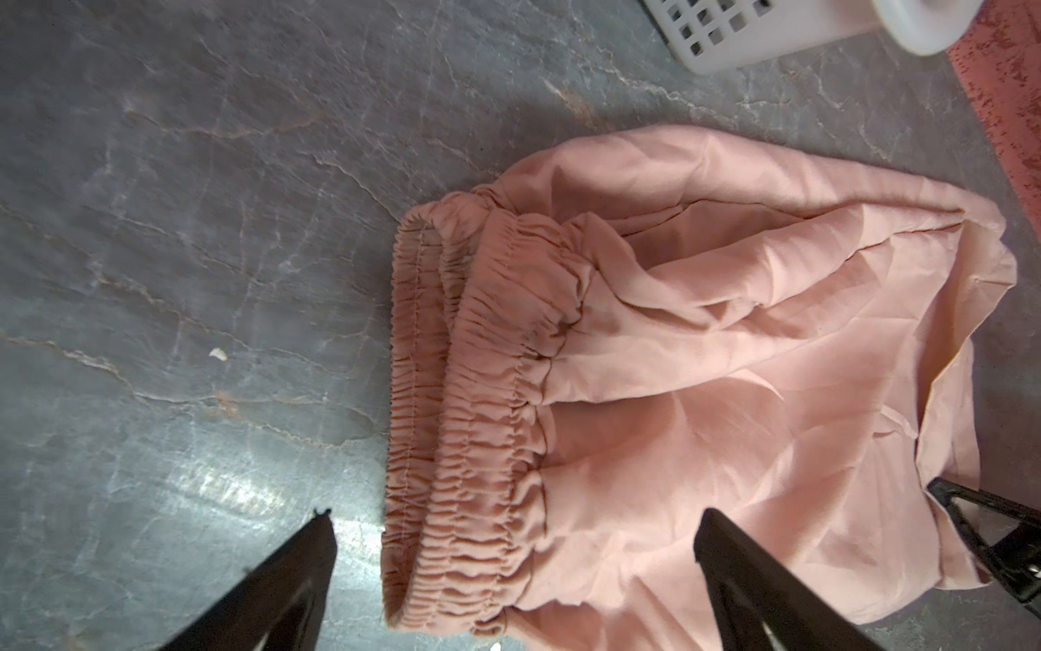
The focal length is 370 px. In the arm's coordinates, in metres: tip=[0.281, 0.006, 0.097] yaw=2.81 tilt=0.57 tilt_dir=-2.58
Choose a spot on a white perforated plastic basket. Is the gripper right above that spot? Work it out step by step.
White perforated plastic basket: at (721, 34)
Spot straight below the gripper: (479, 483)
Gap right in the picture ≈ 0.132 m
Gap up in the picture ≈ 0.182 m
Picture right, in the arm's axes = (cos(yaw), sin(yaw)) = (cos(2.81), sin(2.81)) = (-0.946, 0.326)
Picture up, in the arm's axes = (-sin(yaw), cos(yaw)) = (-0.326, -0.946)
Move = gap right × picture right + gap up × picture up = 0.132 × (-0.946, 0.326) + 0.182 × (-0.326, -0.946) = (-0.184, -0.129) m
Target = tip + move = (0.281, 0.006) + (-0.184, -0.129) = (0.097, -0.123) m
Length of the move = √((-0.184)² + (-0.129)²) = 0.225 m
Lined up (within 0.02 m)? 0.225 ≥ 0.02, so no
